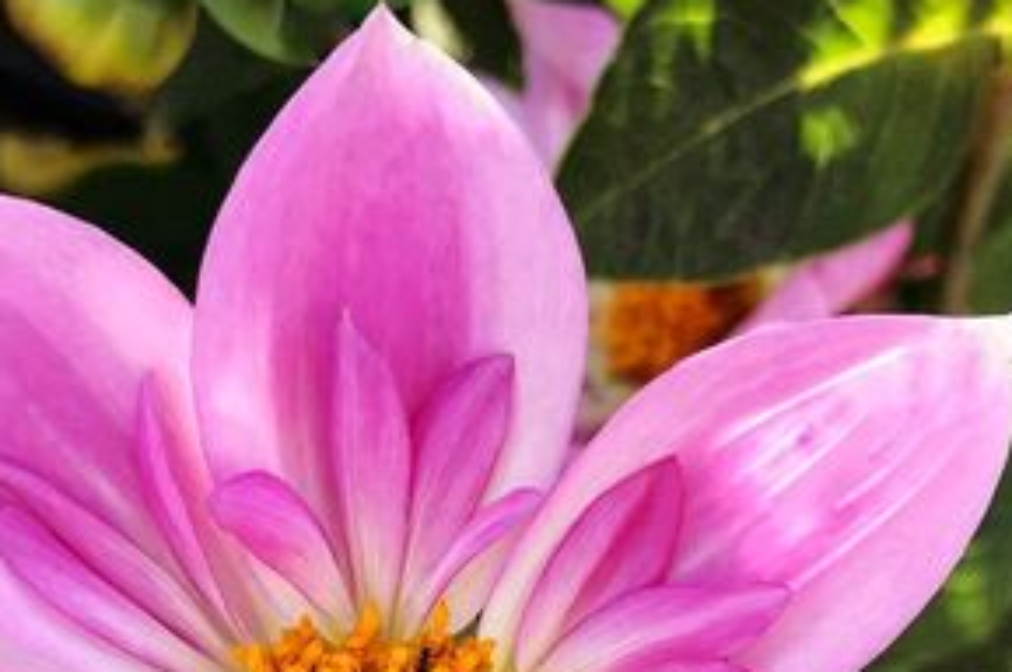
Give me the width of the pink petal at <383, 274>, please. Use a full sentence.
The width of the pink petal at <383, 274> is 21 mm.

